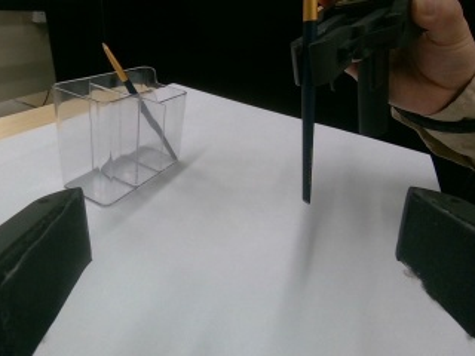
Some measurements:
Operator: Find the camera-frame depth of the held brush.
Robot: 19.1 centimeters
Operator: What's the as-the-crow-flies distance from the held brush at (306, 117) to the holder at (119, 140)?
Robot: 16.0 centimeters
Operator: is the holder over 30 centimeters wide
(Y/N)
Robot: N
